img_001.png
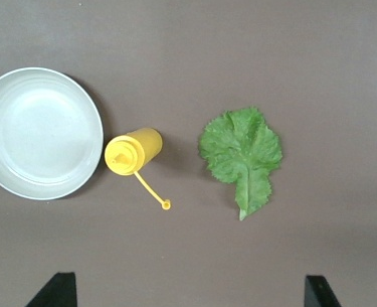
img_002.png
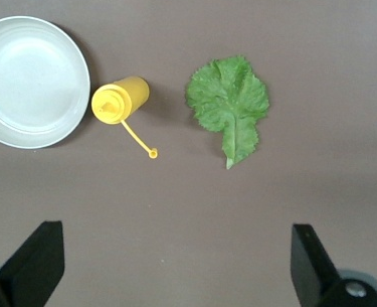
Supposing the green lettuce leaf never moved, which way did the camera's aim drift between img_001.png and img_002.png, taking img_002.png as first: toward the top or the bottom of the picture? The top
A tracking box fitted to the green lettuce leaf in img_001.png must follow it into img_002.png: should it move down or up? Up
